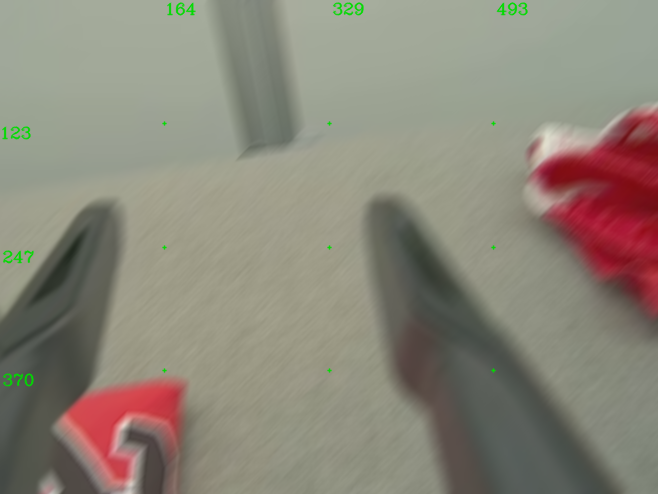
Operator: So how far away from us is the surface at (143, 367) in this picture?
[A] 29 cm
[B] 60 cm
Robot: [A]
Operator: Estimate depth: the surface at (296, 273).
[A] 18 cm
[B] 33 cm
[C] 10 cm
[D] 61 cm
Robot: [B]
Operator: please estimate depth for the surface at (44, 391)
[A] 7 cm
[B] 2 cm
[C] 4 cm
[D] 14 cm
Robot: [A]
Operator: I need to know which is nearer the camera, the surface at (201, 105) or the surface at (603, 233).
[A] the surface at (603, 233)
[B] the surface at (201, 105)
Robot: [A]
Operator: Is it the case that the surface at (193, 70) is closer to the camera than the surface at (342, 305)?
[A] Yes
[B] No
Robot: [B]
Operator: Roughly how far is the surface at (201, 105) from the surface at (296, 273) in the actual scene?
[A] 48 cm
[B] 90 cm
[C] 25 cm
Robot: [A]
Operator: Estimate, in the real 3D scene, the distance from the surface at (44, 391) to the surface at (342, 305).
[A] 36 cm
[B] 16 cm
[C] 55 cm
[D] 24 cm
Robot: [D]
